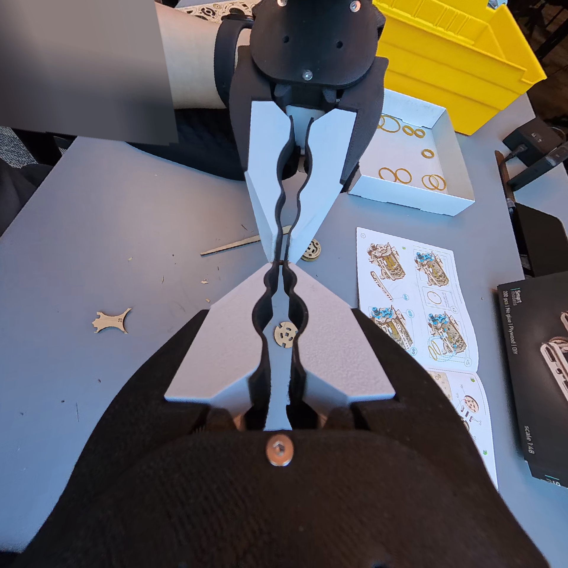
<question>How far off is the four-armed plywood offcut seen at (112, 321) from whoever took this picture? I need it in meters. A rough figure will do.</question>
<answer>Around 0.19 meters.</answer>
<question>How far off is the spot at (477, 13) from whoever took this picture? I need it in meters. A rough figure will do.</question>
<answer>Around 0.42 meters.</answer>
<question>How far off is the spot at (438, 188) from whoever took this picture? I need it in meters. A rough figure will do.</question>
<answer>Around 0.36 meters.</answer>
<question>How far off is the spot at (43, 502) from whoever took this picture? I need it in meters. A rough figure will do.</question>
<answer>Around 0.15 meters.</answer>
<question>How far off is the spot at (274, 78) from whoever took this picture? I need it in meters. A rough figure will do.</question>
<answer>Around 0.14 meters.</answer>
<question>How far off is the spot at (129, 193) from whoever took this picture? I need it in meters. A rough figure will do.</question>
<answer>Around 0.24 meters.</answer>
